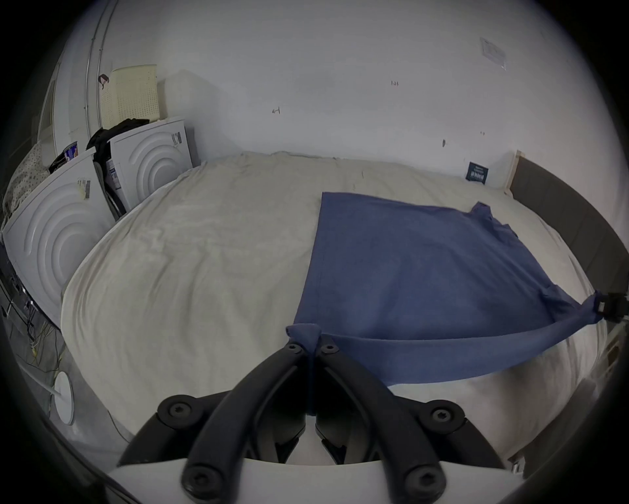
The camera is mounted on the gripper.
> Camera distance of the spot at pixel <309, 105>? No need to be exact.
Along the camera's viewing axis, the spot at pixel <309, 105> is 805 mm out.
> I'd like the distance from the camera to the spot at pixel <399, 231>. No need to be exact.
The camera sees the spot at pixel <399, 231> at a depth of 337 mm.
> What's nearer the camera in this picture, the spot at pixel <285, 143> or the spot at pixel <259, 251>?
Of the spot at pixel <259, 251> and the spot at pixel <285, 143>, the one nearer the lens is the spot at pixel <259, 251>.
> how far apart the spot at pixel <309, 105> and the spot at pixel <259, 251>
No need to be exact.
A straight line from the spot at pixel <309, 105> to the spot at pixel <259, 251> would be 937 mm long.
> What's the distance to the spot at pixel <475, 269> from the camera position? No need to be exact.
The image puts the spot at pixel <475, 269> at a depth of 256 mm.
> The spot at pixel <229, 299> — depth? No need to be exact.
The z-distance from the camera to the spot at pixel <229, 299> is 235 mm.
